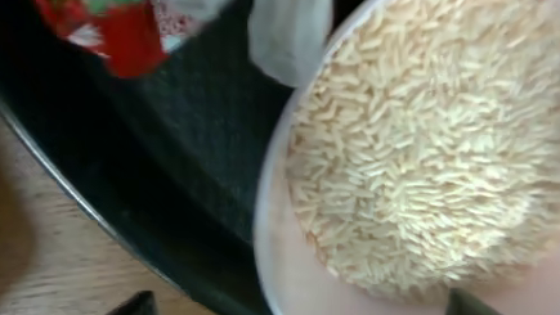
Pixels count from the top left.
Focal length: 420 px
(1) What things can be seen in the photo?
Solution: bowl of rice, black tray, red and white items
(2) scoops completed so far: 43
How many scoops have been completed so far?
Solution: 43 scoops have been completed so far.
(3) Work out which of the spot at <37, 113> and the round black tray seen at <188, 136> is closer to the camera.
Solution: the spot at <37, 113>
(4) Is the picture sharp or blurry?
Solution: The picture is somewhat blurry, with little fine detail.
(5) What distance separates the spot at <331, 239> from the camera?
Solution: 13.4 centimeters
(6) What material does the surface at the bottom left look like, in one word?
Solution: wood
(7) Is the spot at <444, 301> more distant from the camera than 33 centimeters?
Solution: no
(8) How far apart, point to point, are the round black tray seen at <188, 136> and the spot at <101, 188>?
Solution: 2.8 centimeters
